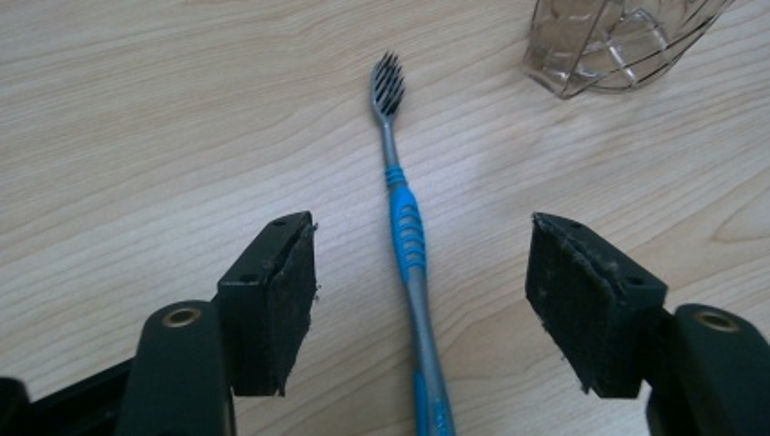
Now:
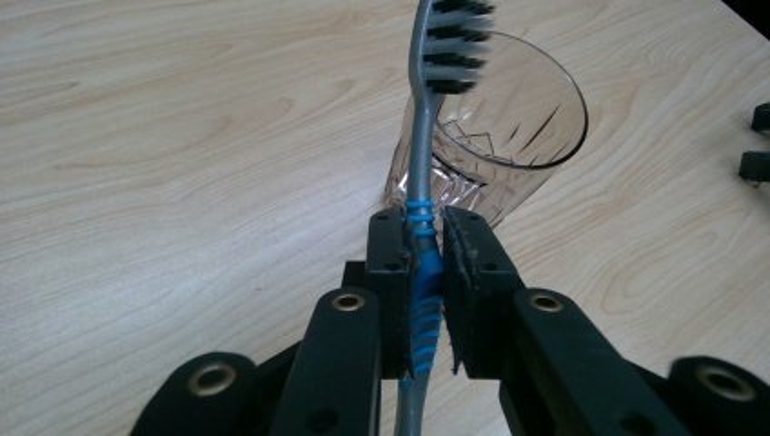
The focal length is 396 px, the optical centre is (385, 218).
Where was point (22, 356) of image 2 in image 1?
[151, 164]
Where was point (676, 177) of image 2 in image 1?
out of view
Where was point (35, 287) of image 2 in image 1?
[163, 106]
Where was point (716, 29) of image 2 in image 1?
out of view
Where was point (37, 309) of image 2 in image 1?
[164, 124]
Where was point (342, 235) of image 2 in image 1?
[477, 70]
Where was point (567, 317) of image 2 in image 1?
on the gripper
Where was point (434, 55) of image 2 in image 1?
moved
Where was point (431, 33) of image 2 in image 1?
moved
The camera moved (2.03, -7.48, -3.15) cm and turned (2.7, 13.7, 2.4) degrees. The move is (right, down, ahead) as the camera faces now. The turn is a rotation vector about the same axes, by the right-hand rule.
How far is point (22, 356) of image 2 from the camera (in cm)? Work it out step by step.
In image 1: (151, 164)
Lens distortion: small
With the camera's turn undone = (151, 164) rotated by (-2.7, -13.7, -2.4) degrees = (-2, 188)
Shift in y = 188 − 356 = -168 px
Pixels from centre = 188 − 218 = -30 px
Depth = (focal length × move down − pixels from centre × move ahead) / shift = (396 × (-7.48) − (-30) × (-3.15)) / (-168) = (-2962.08 − 94.5) / (-168) = -3056.58 / (-168) = 18.2 cm
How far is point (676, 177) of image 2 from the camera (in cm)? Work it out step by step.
In image 1: out of view, so can't triangulate
Depth by eye ≈ 30.9 cm
